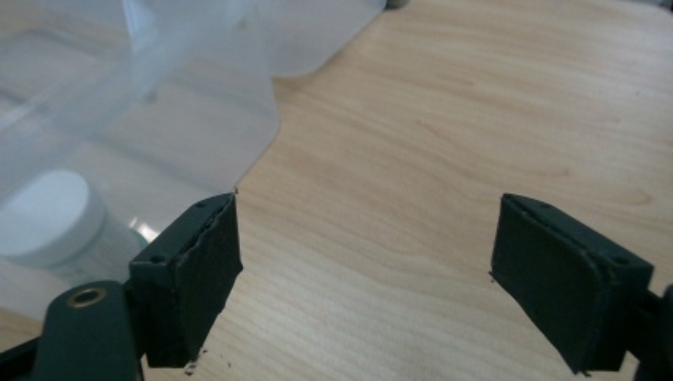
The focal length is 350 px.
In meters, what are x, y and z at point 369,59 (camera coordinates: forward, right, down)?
(0.286, 0.028, -0.109)

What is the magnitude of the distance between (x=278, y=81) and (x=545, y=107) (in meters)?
0.199

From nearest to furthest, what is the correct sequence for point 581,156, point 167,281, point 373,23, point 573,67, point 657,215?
point 167,281
point 657,215
point 581,156
point 573,67
point 373,23

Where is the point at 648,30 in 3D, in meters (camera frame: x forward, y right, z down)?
(0.299, 0.272, -0.138)

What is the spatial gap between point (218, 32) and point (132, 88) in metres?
0.047

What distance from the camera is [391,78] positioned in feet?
0.886

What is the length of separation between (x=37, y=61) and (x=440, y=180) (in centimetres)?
35.2

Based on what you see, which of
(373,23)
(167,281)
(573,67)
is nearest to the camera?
(167,281)

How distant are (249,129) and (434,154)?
0.383 ft

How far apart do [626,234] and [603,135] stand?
0.077 m

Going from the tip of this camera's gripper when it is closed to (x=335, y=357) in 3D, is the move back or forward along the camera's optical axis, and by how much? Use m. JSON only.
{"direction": "forward", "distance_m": 0.041}

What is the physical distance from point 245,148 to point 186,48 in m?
0.083

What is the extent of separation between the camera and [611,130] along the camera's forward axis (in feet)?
0.757

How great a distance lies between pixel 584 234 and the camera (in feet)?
0.237

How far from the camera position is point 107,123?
0.392ft

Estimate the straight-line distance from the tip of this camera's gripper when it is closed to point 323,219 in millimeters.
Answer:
86

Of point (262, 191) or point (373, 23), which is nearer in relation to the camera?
point (262, 191)

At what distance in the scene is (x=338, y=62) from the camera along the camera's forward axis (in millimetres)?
285

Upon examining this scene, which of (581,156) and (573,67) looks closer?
(581,156)

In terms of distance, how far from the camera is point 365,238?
0.188 meters

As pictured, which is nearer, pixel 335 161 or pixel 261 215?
pixel 261 215

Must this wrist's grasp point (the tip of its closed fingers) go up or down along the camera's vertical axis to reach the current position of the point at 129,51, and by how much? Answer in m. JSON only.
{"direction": "up", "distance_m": 0.057}

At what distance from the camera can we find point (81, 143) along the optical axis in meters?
0.114

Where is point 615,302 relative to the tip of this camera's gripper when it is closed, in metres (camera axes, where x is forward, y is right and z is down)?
(-0.049, 0.043, 0.014)

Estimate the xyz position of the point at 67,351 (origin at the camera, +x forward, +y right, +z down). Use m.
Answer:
(0.050, -0.039, 0.023)

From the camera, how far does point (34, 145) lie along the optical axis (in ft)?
0.333

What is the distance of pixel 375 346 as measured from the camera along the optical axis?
15.6 cm
